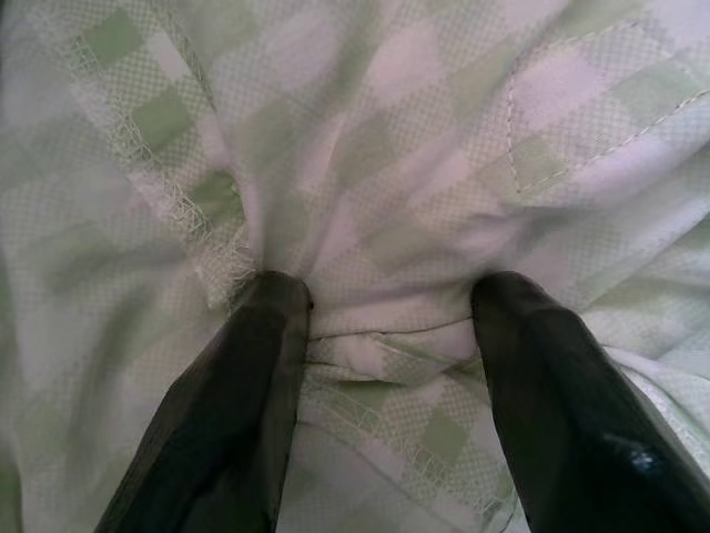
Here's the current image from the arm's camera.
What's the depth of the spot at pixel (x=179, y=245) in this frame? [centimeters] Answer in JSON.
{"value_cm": 9.1}
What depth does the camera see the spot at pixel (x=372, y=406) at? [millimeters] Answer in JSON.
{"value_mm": 93}
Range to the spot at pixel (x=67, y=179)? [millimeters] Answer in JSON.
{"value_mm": 87}
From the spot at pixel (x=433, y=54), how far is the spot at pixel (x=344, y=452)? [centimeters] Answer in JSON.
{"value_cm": 8.0}
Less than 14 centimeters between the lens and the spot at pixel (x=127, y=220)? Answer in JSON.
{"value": true}
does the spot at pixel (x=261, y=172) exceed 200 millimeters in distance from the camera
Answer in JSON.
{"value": false}
